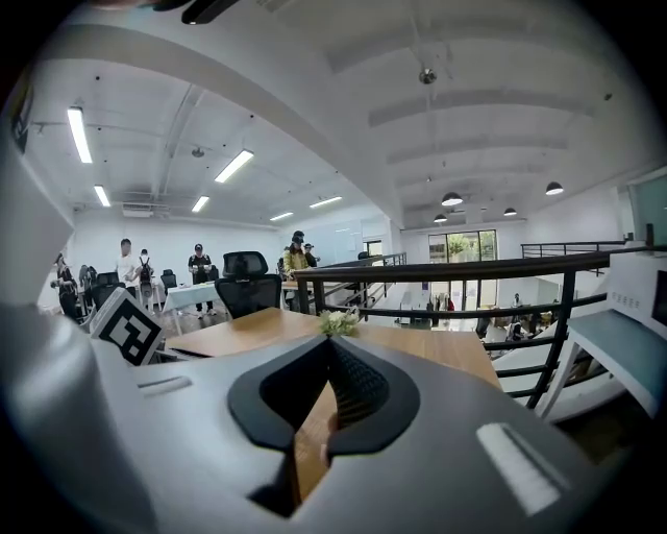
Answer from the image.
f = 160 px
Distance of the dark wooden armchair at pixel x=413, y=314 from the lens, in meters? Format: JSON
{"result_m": null}
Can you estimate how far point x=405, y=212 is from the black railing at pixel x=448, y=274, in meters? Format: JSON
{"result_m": 6.8}
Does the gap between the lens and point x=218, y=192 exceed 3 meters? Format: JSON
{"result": true}
